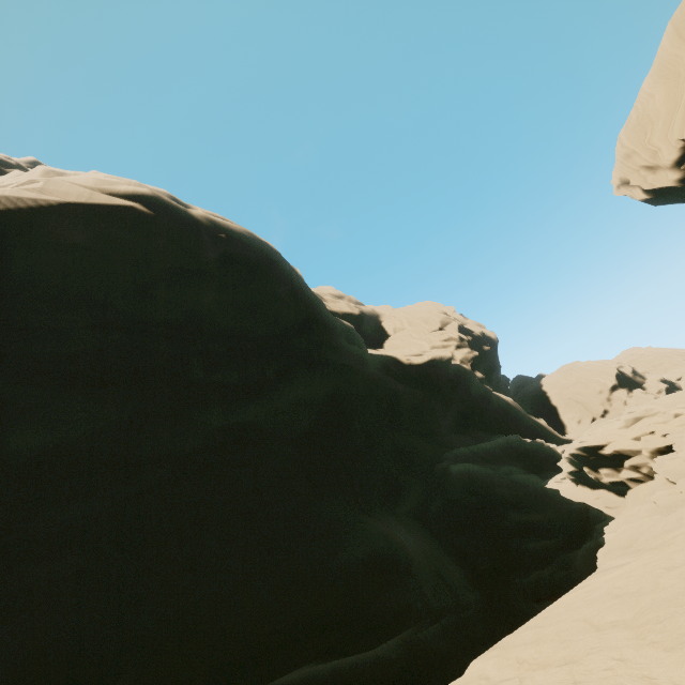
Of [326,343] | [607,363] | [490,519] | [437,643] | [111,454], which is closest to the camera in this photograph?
[111,454]

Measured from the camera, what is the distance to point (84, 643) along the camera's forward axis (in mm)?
11617

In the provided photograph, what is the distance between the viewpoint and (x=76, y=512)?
13.3m

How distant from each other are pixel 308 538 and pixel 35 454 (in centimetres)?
1256

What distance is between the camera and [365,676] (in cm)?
1620

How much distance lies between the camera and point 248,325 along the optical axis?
25922 millimetres

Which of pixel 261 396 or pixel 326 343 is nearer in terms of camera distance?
pixel 261 396

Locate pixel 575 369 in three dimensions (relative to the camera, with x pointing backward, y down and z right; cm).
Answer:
(-5581, 445, 3794)

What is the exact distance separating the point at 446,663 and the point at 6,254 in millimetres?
29415

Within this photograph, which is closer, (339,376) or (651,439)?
(651,439)

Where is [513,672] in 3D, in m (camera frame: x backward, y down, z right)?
(-5.05, 4.87, 2.52)

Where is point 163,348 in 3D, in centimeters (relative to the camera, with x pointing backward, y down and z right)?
(-1969, 34, -1031)

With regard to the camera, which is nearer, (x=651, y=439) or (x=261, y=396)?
(x=651, y=439)

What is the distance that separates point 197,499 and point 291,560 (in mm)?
5336

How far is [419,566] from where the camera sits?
1884 centimetres

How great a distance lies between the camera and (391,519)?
71.5 ft

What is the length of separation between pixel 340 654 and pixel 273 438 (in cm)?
1160

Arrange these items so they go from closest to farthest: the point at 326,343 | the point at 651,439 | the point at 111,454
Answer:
the point at 651,439 < the point at 111,454 < the point at 326,343

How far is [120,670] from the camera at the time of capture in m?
11.5

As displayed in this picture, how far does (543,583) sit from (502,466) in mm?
7870

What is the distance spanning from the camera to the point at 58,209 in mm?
17438

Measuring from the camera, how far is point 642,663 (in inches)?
139

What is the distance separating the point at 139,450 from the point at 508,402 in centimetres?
4379
